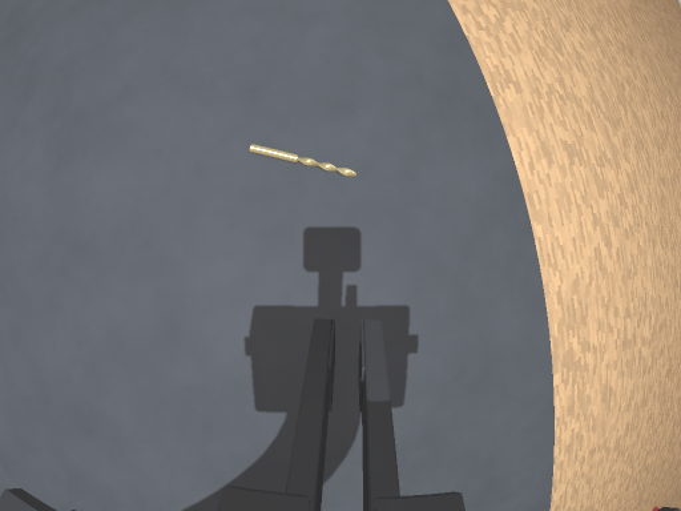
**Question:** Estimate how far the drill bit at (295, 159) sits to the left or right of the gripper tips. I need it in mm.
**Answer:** 35mm left.

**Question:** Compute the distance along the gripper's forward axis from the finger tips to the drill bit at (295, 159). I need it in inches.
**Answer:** 5.1in in the pointing direction.

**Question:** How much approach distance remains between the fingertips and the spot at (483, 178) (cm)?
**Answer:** Close to 15.8cm.

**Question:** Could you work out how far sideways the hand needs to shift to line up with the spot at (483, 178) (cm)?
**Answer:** About 10.2cm right.

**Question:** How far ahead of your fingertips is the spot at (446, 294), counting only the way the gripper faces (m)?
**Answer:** Looks like 0.117m.

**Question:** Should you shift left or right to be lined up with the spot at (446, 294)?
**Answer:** The answer is right.

